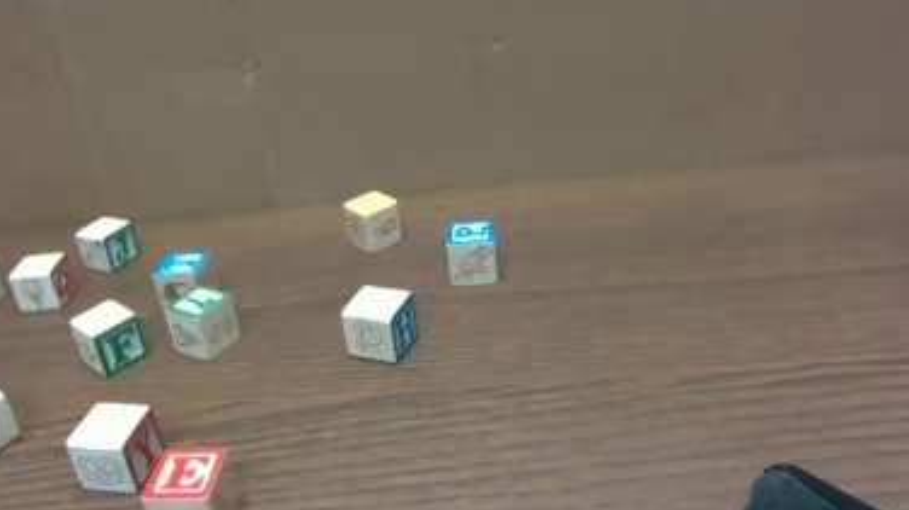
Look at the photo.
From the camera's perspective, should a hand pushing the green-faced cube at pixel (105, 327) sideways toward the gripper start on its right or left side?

left

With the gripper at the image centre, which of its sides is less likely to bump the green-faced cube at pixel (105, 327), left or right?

right

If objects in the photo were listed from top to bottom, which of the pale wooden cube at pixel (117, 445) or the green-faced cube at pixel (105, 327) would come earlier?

the green-faced cube

